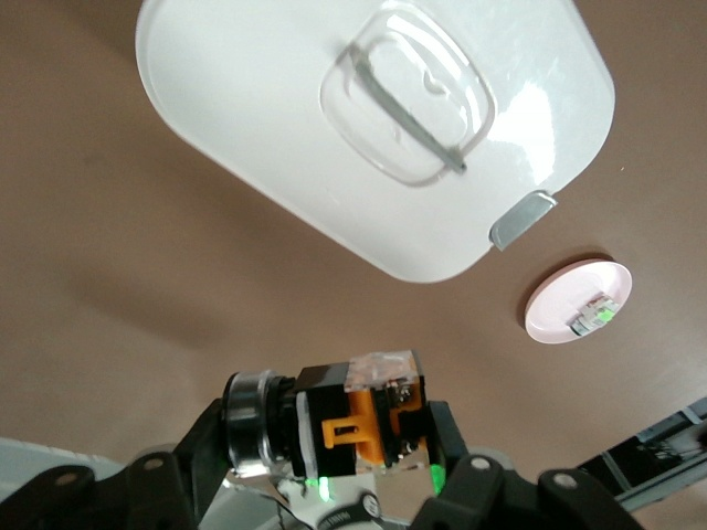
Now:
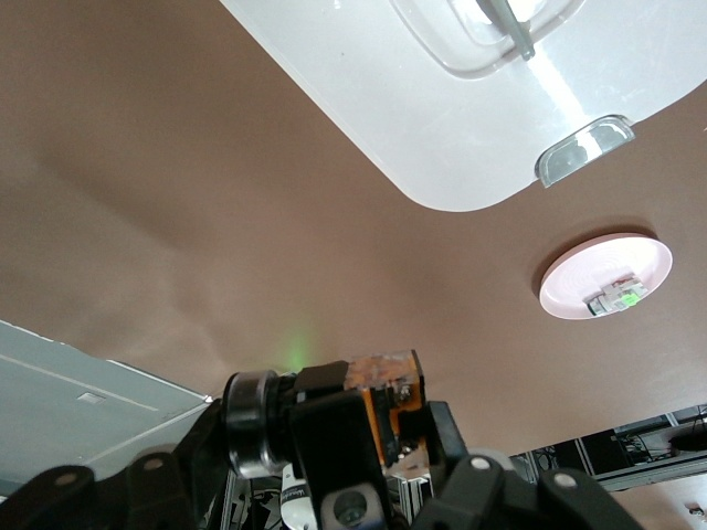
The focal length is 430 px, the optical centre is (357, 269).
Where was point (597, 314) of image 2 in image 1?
[581, 334]
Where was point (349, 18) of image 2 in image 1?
[326, 166]
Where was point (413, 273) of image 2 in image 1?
[410, 329]
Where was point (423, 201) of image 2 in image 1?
[406, 278]
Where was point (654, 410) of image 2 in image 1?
[664, 410]
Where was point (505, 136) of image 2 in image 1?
[459, 220]
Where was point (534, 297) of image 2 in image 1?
[521, 329]
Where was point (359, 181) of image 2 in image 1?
[348, 262]
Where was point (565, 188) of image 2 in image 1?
[523, 234]
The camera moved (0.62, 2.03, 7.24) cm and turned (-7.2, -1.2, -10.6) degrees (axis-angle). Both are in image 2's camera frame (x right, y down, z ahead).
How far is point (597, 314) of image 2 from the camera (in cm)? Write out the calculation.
Same point in image 1: (581, 334)
Lens distortion: small
With the camera's turn undone = (581, 334) rotated by (7.2, 1.2, 10.6) degrees = (578, 321)
Parallax in x = 578 - 597 = -19 px
Pixels from centre = 578 - 357 = 221 px
Depth = (focal length * move right - pixels from centre * move ahead) / parallax = (430 * 0.62 - 221 * 7.24) / (-19) = (266.6 - 1600.04) / (-19) = -1333.44 / (-19) = 70.2 cm
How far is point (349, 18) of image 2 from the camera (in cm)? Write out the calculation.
Same point in image 1: (326, 166)
Lens distortion: small
With the camera's turn undone = (326, 166) rotated by (7.2, 1.2, 10.6) degrees = (359, 104)
Parallax in y = 104 - 18 = 86 px
Pixels from centre = 104 - 269 = -165 px
Depth = (focal length * move down - pixels from centre * move ahead) / parallax = (430 * 2.03 - (-165) * 7.24) / 86 = (872.9 - (-1194.6)) / 86 = 2067.5 / 86 = 24.0 cm
